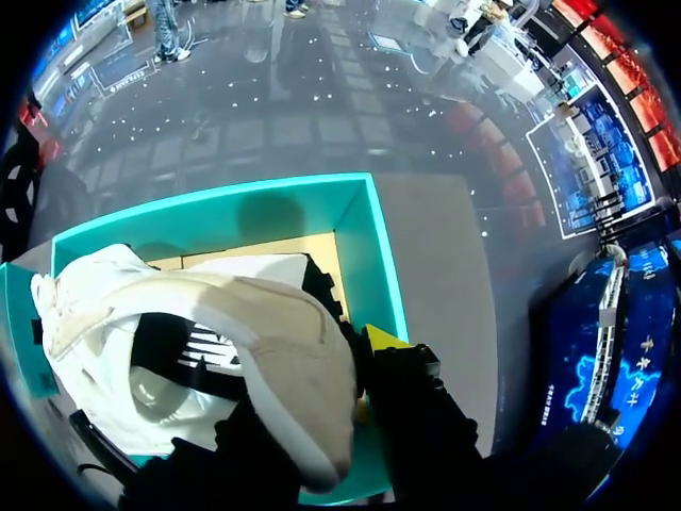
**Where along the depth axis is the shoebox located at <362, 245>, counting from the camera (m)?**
About 0.204 m

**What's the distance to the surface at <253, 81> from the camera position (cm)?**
About 33.8 cm

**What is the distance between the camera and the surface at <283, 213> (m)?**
About 0.205 m

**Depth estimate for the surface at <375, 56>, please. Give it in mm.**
About 443 mm

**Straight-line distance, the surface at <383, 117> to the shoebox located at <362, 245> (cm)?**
About 31.4 cm

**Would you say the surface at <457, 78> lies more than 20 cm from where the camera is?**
Yes

